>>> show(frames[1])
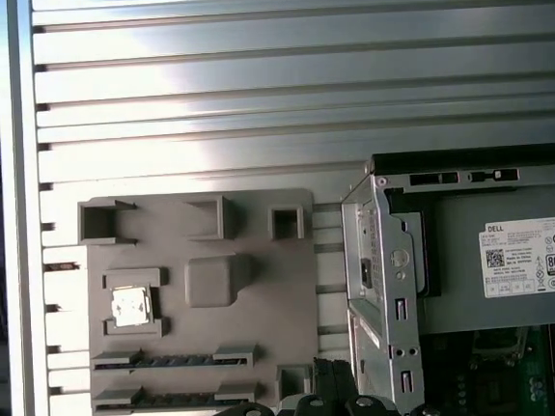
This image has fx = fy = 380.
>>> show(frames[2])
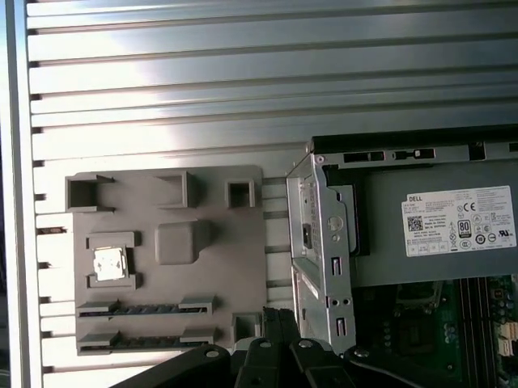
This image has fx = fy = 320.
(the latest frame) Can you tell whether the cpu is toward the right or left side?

Left.

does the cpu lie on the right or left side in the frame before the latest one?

Left.

